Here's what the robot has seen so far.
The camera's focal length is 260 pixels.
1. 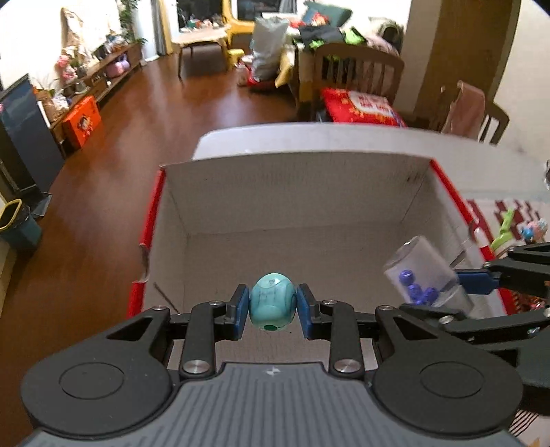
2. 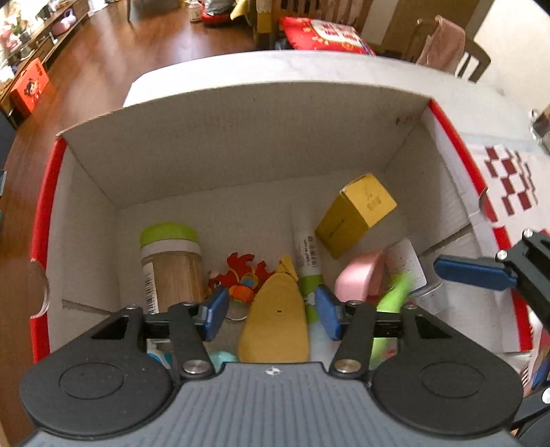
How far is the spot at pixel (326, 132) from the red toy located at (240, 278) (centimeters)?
Around 12.8 centimeters.
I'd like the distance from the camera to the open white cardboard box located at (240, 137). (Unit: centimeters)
Around 17.5 centimeters.
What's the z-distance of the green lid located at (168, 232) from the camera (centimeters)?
Around 16.4 centimeters.
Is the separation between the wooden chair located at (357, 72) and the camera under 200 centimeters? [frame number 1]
Yes.
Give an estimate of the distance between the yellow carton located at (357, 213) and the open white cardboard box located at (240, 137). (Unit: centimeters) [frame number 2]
Around 9.6 centimeters.
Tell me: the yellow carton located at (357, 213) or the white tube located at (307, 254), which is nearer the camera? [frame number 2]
The yellow carton.
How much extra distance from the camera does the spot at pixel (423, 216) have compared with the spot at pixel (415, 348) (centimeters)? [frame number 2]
Around 14.0 centimeters.
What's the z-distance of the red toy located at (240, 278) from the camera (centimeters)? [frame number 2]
Around 18.6 centimeters.
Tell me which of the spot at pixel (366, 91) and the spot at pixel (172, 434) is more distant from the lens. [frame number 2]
The spot at pixel (366, 91).
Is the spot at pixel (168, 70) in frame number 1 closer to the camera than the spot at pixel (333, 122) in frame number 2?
No.
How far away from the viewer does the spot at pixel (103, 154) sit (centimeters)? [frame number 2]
Around 14.7 centimeters.
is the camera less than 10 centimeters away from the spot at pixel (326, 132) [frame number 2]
No.
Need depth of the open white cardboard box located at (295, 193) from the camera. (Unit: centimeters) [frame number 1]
Around 25.6 centimeters.
